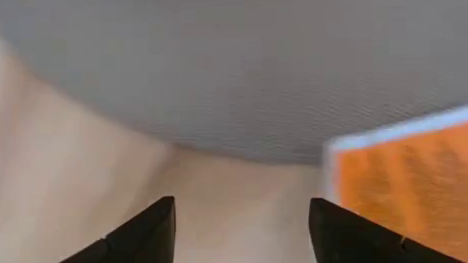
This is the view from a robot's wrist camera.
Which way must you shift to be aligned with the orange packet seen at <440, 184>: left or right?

Right

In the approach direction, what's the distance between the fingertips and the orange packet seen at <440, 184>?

0.9 centimeters

